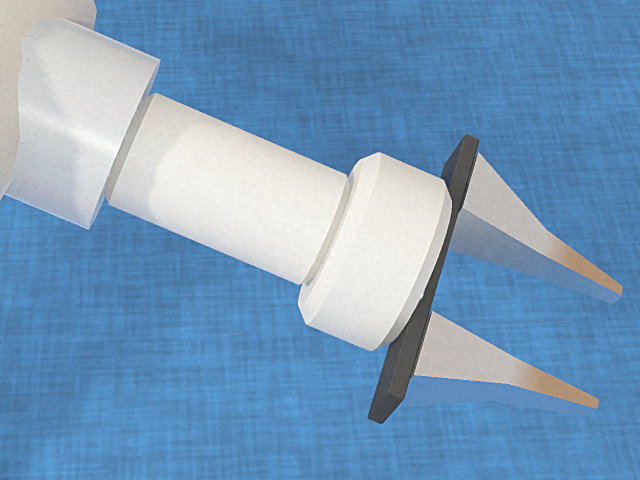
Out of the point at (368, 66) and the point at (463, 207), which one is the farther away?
The point at (368, 66).
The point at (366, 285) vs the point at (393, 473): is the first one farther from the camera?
No.
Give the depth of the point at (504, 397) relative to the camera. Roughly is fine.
Approximately 55 cm.
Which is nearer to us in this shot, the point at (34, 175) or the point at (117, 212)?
The point at (34, 175).
